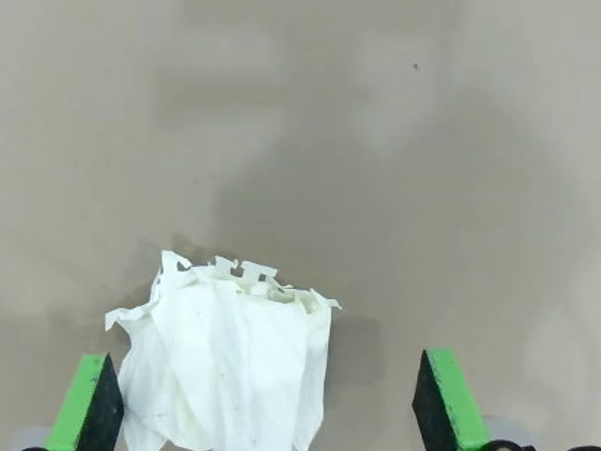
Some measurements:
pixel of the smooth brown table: [394, 70]
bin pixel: no bin in this image
